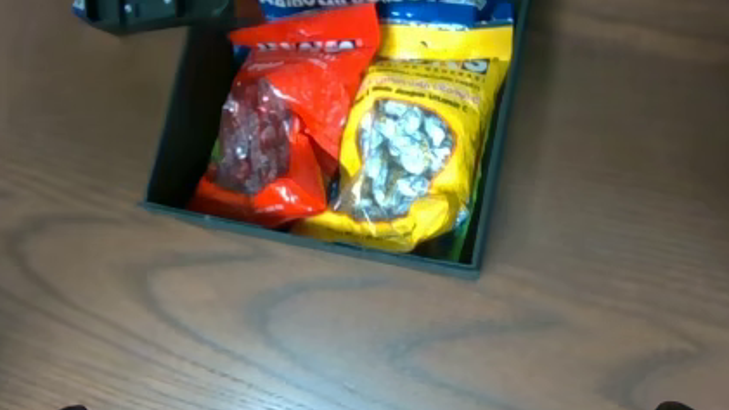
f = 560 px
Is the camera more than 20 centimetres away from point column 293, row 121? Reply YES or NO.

YES

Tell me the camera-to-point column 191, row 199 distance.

The depth is 36.1 centimetres.

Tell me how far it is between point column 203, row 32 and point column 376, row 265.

It's about 18.8 centimetres.

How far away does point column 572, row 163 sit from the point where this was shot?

Around 36.7 centimetres.

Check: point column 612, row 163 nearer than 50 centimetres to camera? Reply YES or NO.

YES

